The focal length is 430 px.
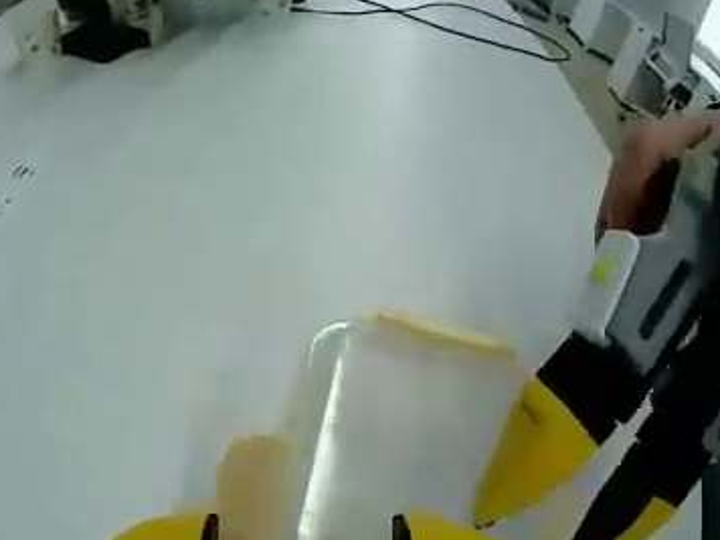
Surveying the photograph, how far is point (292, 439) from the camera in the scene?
19.7 centimetres

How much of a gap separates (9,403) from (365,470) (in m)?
0.201

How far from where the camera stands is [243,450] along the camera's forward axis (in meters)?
0.188

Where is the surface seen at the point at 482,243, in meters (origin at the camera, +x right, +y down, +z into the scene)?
(0.090, -0.021, 0.307)

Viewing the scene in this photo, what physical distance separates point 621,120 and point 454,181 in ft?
10.297

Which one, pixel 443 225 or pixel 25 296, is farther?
pixel 443 225

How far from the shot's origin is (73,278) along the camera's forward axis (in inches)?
8.92

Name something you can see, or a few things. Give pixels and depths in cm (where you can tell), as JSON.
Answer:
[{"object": "white table", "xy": [112, 221], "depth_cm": 26.0}, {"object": "black cable", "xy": [435, 11]}, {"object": "clear plastic food container", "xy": [344, 425]}]

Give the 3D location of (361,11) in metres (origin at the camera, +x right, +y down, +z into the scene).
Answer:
(0.014, -0.417, 0.599)

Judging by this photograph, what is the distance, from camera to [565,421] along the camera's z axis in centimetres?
10.3

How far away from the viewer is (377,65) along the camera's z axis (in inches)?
18.32

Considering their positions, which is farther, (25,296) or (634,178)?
(25,296)

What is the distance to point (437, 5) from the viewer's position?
28.13 inches

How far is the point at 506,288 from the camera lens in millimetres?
286

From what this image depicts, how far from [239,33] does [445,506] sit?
21.80 inches

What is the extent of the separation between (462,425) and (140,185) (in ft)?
0.894

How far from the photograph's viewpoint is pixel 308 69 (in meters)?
0.430

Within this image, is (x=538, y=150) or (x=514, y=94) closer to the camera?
(x=538, y=150)
